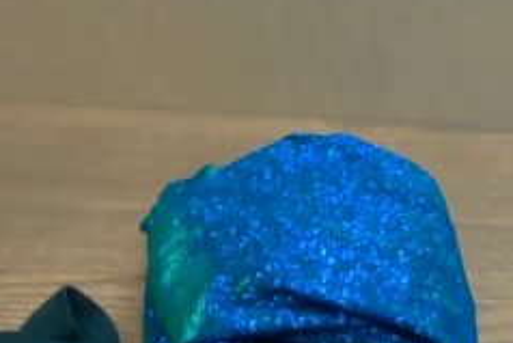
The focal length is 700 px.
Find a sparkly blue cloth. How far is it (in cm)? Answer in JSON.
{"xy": [302, 240], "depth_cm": 32.0}
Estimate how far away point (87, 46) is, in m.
0.611
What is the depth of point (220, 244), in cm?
32.1
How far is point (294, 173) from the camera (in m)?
0.378
